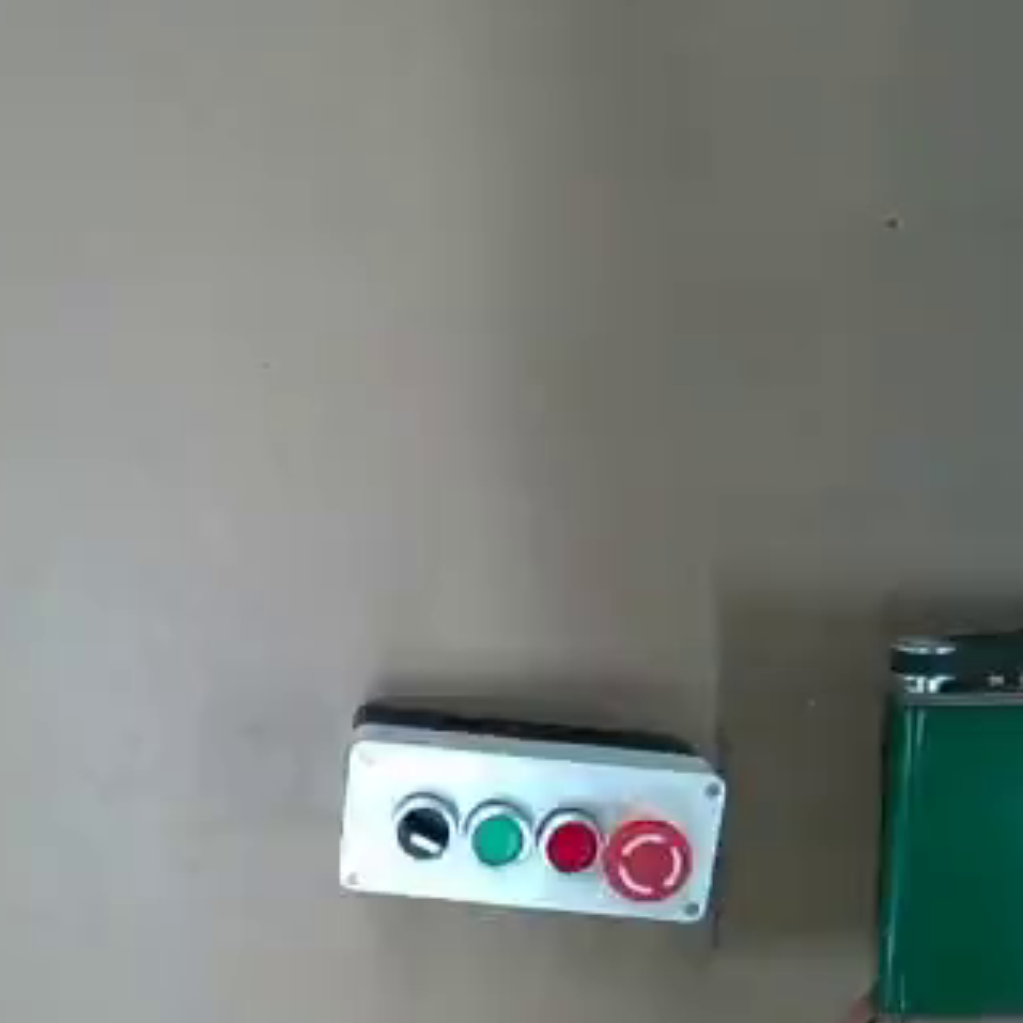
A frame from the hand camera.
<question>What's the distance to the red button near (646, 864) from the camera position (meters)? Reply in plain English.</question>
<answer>Along the camera's viewing axis, the red button near (646, 864) is 0.549 m out.</answer>
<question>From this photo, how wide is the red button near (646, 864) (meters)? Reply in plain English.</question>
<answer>A grasp on the red button near (646, 864) requires a jaw opening of about 0.037 m.</answer>
